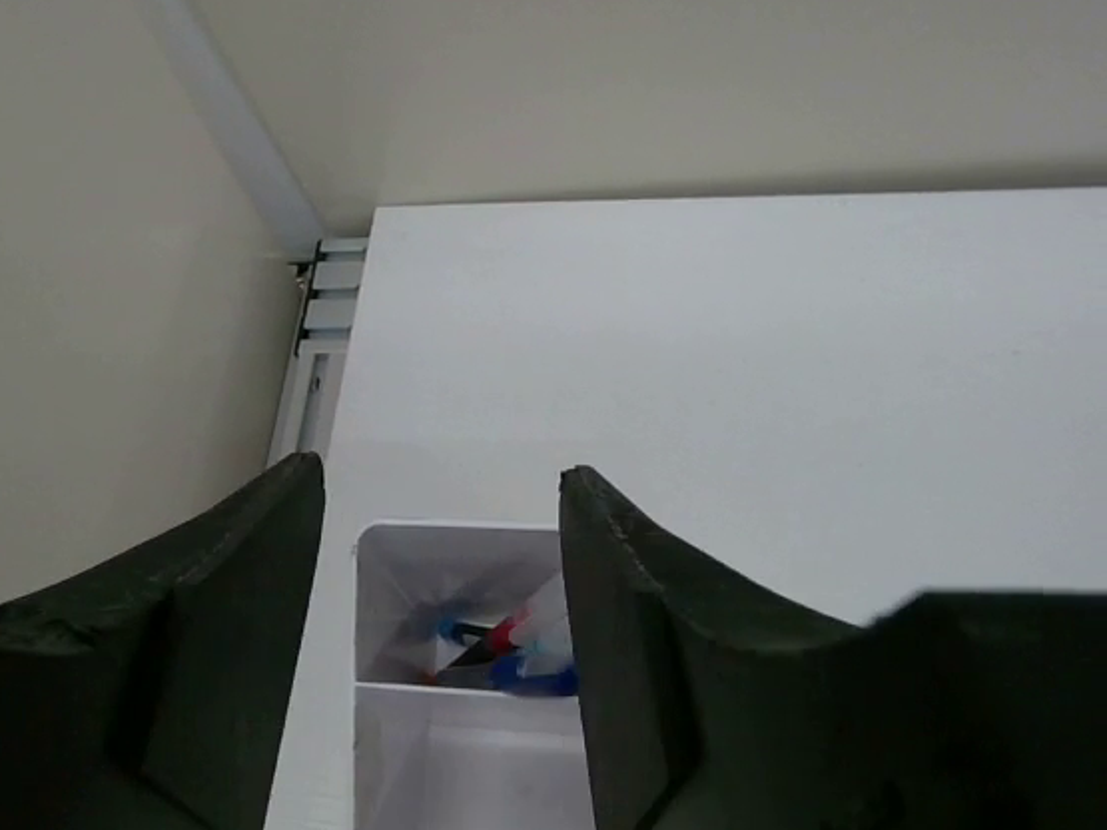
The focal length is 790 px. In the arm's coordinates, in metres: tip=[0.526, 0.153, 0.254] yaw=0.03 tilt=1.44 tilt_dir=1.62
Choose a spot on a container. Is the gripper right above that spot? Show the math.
Container: at (427, 765)
Going straight down, the gripper lands at: (511, 650)
Offset right in the picture ~ -0.046 m
Offset up in the picture ~ -0.024 m
Picture right, in the arm's axes = (cos(yaw), sin(yaw)) = (cos(0.03), sin(0.03)) = (1.000, 0.030)
Picture up, in the arm's axes = (-sin(yaw), cos(yaw)) = (-0.030, 1.000)
Move = offset right * picture right + offset up * picture up = -0.046 * (1.000, 0.030) + (-0.024) * (-0.030, 1.000) = (-0.045, -0.025) m
New position = tip + move = (0.526, 0.153) + (-0.045, -0.025) = (0.481, 0.128) m
Distance to move = sqrt((-0.045)**2 + (-0.025)**2) = 0.051 m
Lined up (within 0.02 m)? 0.051 >= 0.02, so no
